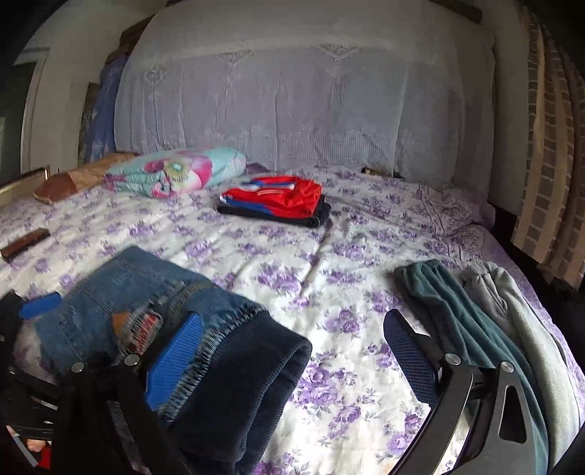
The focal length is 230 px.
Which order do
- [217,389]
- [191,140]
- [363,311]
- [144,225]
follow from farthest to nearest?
[191,140] → [144,225] → [363,311] → [217,389]

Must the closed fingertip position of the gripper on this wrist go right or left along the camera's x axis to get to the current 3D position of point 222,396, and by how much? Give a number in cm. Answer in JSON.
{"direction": "left", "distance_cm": 3.9}

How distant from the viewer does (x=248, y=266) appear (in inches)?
12.55

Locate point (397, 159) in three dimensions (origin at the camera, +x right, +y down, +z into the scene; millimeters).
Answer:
(368, -320, 696)

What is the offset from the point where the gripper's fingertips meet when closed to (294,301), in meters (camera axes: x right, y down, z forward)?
(0.000, 0.028, 0.146)

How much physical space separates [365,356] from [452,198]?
682 mm

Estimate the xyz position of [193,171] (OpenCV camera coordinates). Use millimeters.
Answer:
(-300, -230, 595)

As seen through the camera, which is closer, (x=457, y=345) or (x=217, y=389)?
(x=217, y=389)

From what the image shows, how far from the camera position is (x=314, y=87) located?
693mm

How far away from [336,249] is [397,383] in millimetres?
283

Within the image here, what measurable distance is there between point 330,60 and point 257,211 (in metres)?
0.687

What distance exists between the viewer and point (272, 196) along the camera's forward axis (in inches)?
20.63

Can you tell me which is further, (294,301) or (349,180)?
(349,180)

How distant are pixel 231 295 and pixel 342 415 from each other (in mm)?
132

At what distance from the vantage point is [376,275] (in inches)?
13.95

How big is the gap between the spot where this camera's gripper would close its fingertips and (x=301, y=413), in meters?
0.095

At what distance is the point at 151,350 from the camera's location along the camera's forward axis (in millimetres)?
71

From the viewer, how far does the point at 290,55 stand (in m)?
0.656

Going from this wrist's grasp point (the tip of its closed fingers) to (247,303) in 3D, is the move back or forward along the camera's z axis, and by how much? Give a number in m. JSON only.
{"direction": "forward", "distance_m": 0.021}

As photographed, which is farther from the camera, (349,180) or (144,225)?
(349,180)

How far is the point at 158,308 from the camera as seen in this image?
0.143 m

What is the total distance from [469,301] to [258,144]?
88.3 cm

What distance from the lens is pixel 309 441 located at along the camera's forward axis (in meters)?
0.121

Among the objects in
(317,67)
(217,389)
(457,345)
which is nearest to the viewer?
(217,389)

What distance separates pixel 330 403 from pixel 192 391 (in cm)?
11.4

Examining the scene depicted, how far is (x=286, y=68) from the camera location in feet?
2.247

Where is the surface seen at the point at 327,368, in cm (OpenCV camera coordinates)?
(3.1, 11.2, 18.9)
